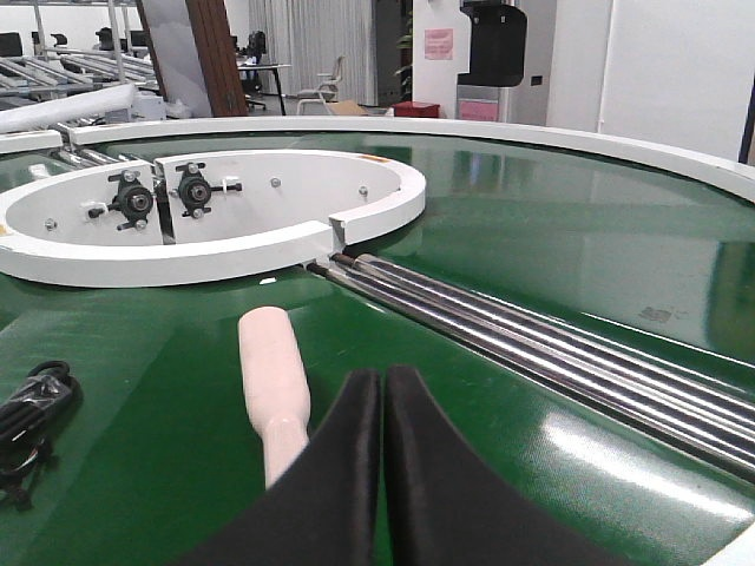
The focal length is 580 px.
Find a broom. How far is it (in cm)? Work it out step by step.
Location: (274, 379)
Edges: (245, 401), (307, 387)
Span in pixels = √((307 - 245)² + (401 - 387)²) = 64 px
True span ≈ 3.7 cm
Distance = focal length × true span / span in pixels = 580 × 3.7 / 64 = 33.5 cm
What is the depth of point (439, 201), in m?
0.952
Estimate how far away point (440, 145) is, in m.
1.424
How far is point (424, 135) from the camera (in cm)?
157.8
